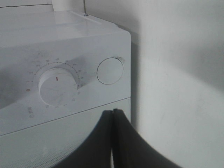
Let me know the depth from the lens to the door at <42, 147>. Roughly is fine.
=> I'd estimate 22 cm.
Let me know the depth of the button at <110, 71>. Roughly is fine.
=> I'd estimate 21 cm.
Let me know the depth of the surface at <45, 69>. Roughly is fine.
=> I'd estimate 18 cm.
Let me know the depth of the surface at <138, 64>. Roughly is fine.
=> I'd estimate 24 cm.
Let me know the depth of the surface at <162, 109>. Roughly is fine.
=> I'd estimate 21 cm.
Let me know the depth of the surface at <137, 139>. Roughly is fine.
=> I'd estimate 8 cm.
